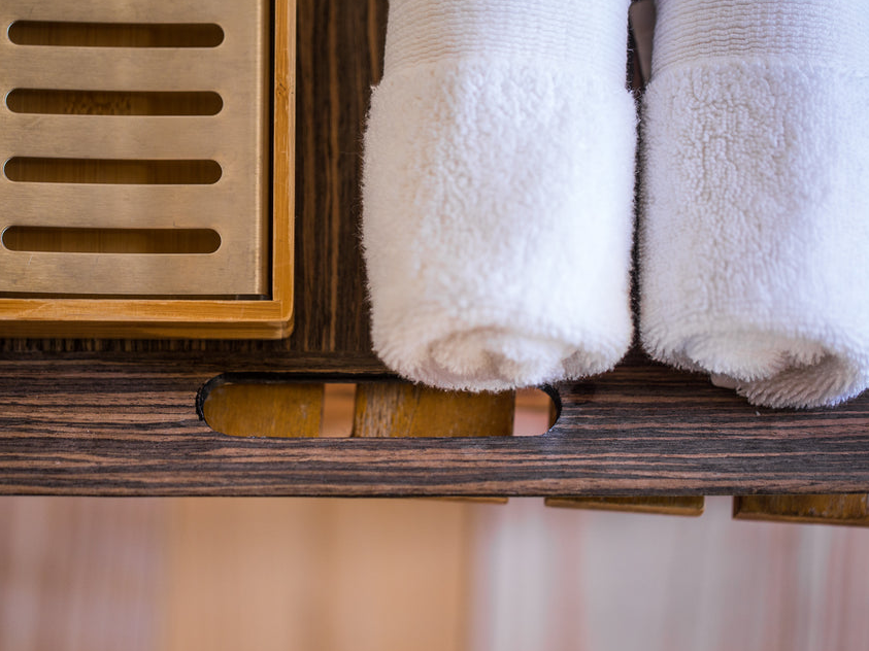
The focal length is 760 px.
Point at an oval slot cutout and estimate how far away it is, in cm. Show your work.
Pixel: (368, 409)
Edges: (197, 406), (555, 415)
Apparent size = √((555 − 197)² + (415 − 406)²) = 358 px
Real size ≈ 11.0 cm
Distance = focal length × real size / apparent size = 760 × 11.0 / 358 = 23.4 cm
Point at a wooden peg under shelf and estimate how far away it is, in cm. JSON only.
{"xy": [819, 508], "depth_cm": 23.5}
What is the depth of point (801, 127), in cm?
18.7
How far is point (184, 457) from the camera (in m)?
0.212
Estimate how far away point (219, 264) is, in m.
0.203
